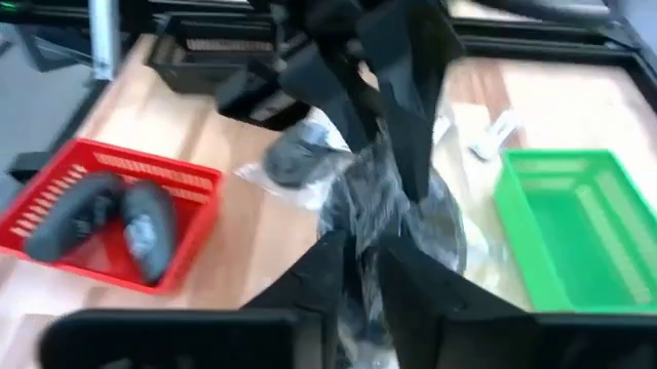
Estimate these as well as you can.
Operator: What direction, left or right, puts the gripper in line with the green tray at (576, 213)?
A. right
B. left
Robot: A
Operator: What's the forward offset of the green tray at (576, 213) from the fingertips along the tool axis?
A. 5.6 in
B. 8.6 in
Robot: B
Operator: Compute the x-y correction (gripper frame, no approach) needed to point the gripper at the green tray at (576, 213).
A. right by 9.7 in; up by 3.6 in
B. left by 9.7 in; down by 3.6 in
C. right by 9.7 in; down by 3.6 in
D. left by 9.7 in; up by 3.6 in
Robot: C
